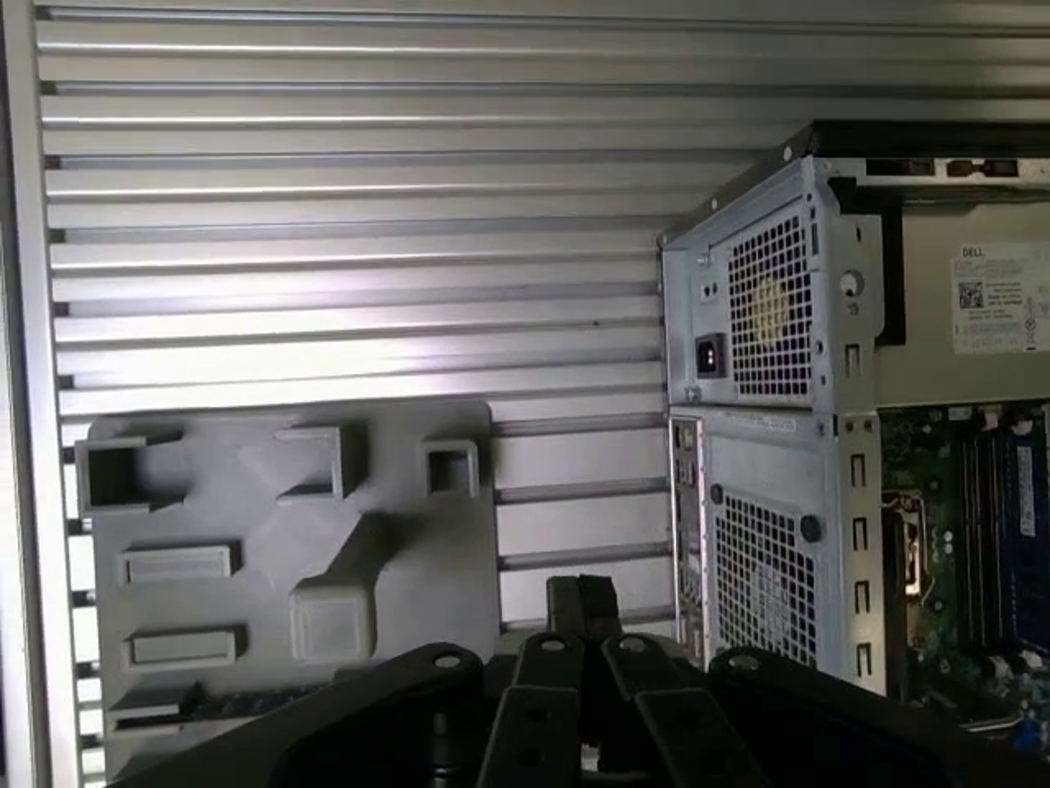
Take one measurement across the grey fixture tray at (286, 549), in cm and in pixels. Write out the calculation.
True span ≈ 21.7 cm
Edge pixels: (97, 598), (496, 563)
Span in the image = √((496 − 97)² + (598 − 563)²) = 401 px
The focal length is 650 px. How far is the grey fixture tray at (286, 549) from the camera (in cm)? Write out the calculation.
Distance = focal length × true span / span in the image = 650 × 21.7 / 401 = 35.2 cm
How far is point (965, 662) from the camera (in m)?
0.400
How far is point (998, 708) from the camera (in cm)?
34.5
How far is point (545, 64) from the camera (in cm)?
37.8
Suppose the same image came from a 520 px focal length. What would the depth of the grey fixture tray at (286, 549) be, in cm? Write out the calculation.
Distance = focal length × true span / span in the image = 520 × 21.7 / 401 = 28.1 cm
